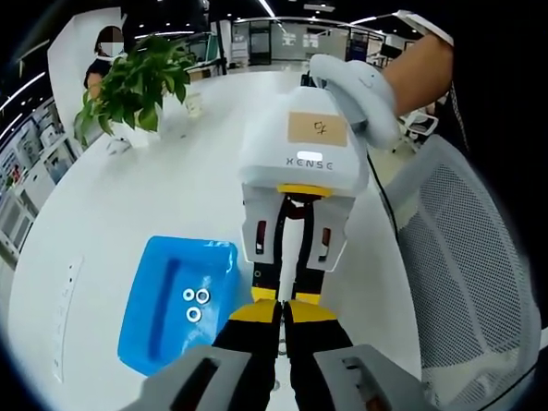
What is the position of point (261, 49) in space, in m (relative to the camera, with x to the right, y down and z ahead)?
(-0.423, -4.542, 4.326)

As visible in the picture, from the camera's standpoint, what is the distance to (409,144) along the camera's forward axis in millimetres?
1853

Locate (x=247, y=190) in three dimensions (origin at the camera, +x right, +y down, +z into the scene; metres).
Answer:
(-0.020, -0.011, 0.145)

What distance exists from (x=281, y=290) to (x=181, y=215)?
206mm

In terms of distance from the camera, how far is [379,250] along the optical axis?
0.251 metres

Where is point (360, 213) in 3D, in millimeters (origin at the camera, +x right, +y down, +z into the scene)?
(143, 13, 299)

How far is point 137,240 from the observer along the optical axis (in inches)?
10.66

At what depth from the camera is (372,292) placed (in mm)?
210

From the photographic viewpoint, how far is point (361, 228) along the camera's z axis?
27.9 centimetres

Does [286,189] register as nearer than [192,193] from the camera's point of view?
Yes

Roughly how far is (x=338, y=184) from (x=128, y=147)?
715mm

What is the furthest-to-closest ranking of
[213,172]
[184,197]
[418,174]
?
[213,172] > [184,197] > [418,174]

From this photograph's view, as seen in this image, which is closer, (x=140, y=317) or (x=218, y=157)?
(x=140, y=317)

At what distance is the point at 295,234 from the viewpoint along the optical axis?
27.8cm

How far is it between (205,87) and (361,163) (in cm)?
128.7

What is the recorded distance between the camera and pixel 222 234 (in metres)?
0.281

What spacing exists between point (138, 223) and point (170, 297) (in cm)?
17.1

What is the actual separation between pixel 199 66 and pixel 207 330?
5.762 feet

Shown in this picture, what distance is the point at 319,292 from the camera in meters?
0.146

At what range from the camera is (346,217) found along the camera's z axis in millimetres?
141

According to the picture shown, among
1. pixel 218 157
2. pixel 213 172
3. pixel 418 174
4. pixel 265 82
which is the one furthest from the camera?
pixel 265 82

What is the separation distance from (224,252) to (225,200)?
0.132 meters
